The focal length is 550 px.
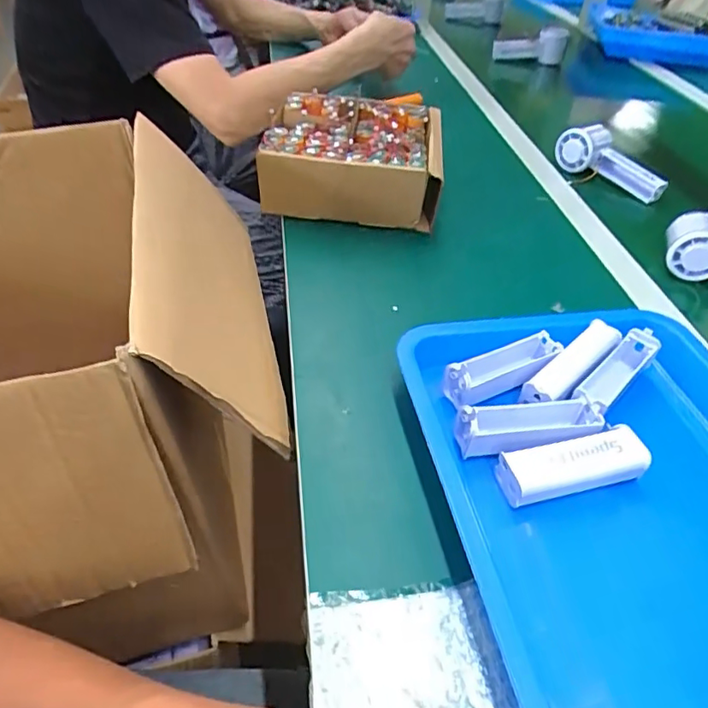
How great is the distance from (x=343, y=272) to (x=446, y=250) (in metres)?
0.12

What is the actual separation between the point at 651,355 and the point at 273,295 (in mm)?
793

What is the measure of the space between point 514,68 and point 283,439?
1385mm

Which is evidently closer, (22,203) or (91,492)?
(91,492)

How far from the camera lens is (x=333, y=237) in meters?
0.62

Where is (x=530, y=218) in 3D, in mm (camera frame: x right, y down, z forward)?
(235, -180, 735)

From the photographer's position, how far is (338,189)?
0.63 metres

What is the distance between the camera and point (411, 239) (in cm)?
63.0

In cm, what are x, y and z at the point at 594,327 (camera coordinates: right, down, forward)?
(20.3, -2.2, 46.6)

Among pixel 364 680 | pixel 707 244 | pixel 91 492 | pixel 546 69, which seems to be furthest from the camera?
pixel 546 69

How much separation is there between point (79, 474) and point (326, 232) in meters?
0.39

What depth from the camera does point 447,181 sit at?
617mm

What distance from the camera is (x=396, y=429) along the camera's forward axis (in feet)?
1.38

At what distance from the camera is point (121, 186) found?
58.2 centimetres

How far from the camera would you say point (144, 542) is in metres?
0.37

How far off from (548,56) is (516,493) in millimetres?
1341

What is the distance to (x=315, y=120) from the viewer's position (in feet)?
2.26

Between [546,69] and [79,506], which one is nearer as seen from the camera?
[79,506]

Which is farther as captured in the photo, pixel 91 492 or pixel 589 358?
pixel 589 358

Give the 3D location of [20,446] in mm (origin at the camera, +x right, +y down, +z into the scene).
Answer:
(-188, 52, 312)

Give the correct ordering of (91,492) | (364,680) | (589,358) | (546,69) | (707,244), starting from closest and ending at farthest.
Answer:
(364,680), (91,492), (589,358), (707,244), (546,69)

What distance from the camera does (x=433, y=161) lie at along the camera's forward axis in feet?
2.03

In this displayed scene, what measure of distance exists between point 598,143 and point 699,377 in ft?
1.50
